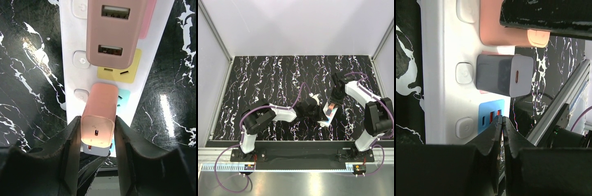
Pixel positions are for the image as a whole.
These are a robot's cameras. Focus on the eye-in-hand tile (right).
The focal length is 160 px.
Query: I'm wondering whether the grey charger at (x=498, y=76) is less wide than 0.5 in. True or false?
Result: false
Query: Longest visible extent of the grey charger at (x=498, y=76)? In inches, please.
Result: 1.7
